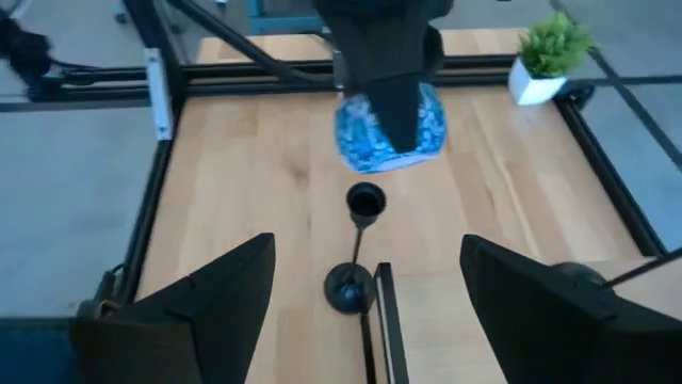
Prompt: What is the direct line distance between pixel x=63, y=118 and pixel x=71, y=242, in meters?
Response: 0.77 metres

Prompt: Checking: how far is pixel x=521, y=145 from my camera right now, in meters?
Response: 0.61 metres

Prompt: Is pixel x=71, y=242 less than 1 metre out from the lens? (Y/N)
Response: N

